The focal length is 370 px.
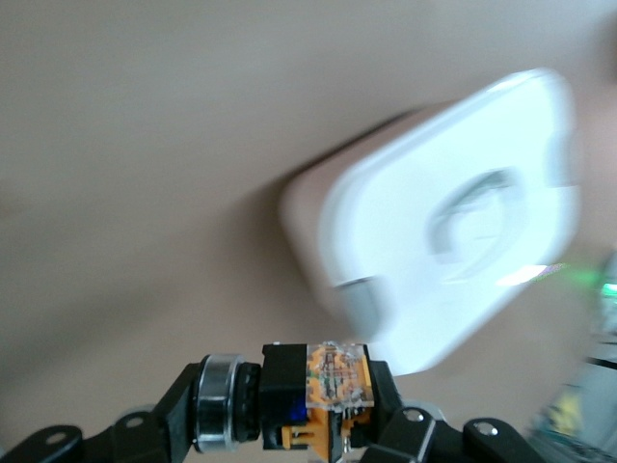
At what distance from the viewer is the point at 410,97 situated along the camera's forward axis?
0.50 meters

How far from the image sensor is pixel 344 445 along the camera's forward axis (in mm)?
127

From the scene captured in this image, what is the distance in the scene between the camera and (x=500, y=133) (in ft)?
1.24

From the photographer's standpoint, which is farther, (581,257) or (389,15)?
(581,257)

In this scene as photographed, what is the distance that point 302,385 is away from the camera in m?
0.13

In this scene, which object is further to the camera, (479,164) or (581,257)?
(581,257)

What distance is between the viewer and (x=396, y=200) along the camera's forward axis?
324 millimetres

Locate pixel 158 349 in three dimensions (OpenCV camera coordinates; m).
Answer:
(-0.167, 0.125, 0.406)

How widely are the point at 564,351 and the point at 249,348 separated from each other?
2.655 ft

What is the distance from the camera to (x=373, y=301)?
33.4cm

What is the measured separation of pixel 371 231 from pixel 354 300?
62 millimetres

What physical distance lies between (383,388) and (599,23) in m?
0.85

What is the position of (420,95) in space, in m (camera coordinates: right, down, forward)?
(0.149, -0.190, 0.506)

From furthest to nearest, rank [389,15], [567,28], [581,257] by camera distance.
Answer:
[581,257] → [567,28] → [389,15]

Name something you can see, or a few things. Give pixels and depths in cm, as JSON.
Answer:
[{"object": "orange switch", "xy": [333, 391], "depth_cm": 12.9}]

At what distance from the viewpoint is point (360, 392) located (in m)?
0.13

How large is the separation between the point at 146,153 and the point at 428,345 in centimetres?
34.4

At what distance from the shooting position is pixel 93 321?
36.9 cm
